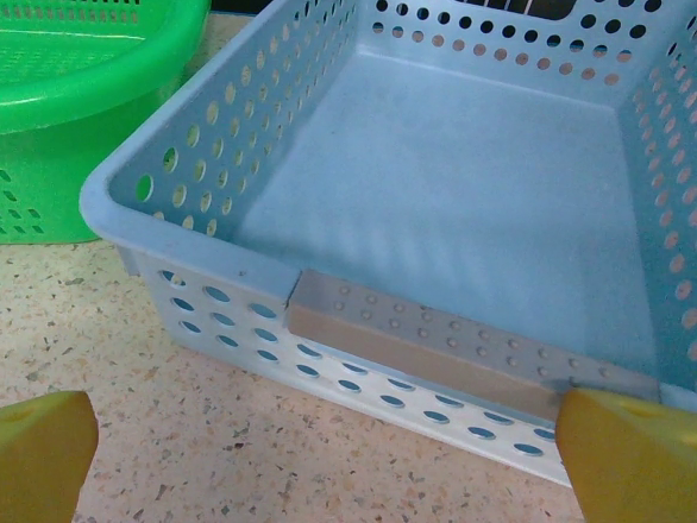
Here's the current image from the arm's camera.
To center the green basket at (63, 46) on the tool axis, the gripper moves 18 cm to the left and 5 cm up.
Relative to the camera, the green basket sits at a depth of 32 cm.
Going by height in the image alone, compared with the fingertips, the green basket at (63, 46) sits higher.
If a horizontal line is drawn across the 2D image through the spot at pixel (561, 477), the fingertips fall above it.
